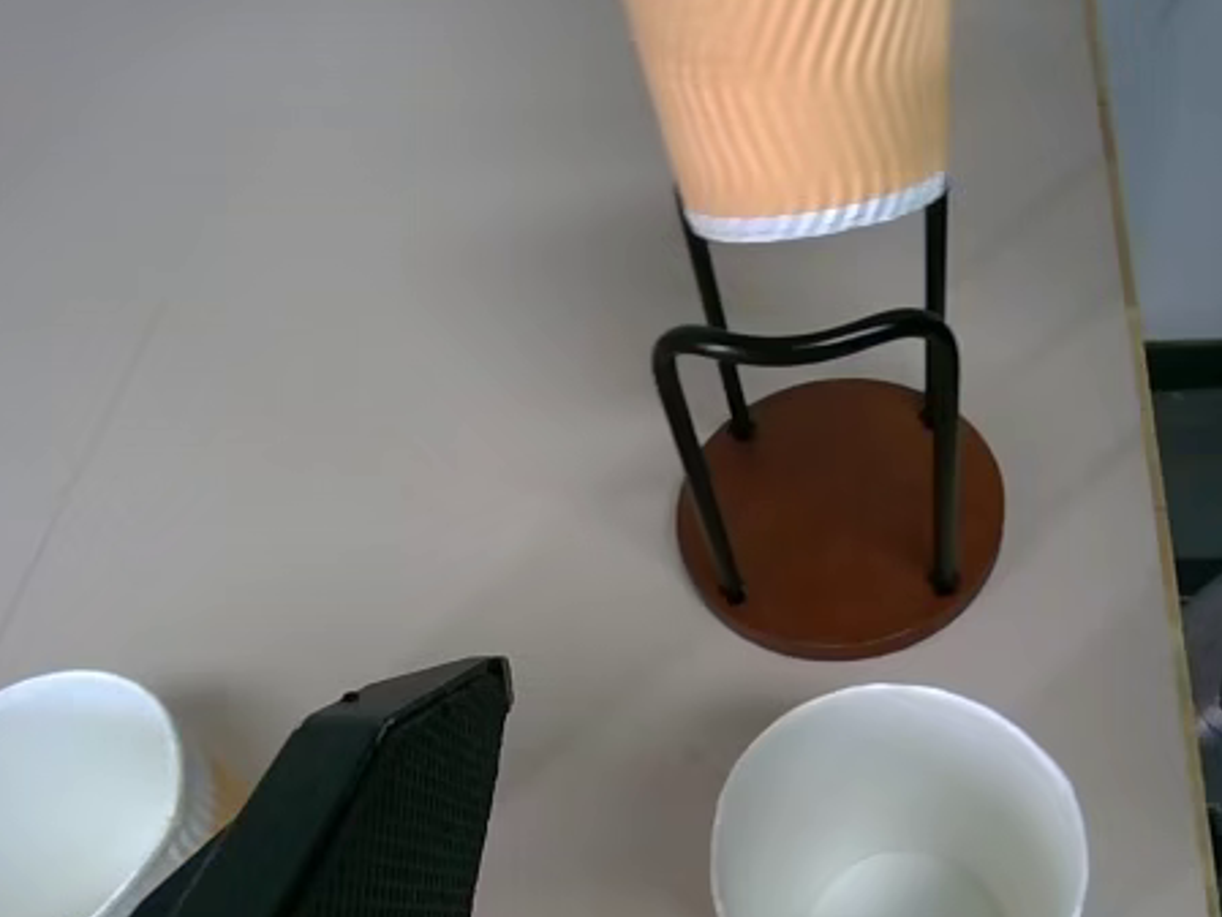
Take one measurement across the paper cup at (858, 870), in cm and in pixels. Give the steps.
Actual size ~ 7.5 cm
Edges: (714, 870), (1087, 870)
Apparent size = 1087 - 714 = 373 px
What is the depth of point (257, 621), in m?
0.369
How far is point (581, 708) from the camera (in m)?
0.333
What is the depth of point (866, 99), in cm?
20.3
